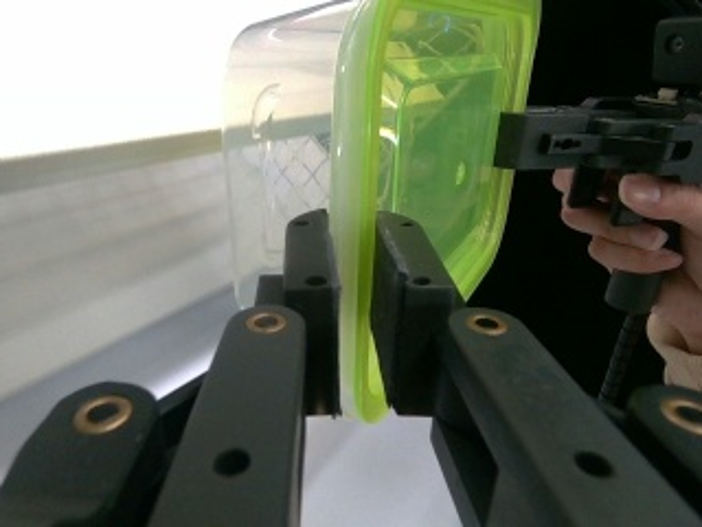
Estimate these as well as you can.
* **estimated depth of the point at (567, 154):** 215 mm
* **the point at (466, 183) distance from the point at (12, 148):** 316 mm
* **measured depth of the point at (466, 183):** 211 mm
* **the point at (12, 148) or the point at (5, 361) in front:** the point at (5, 361)
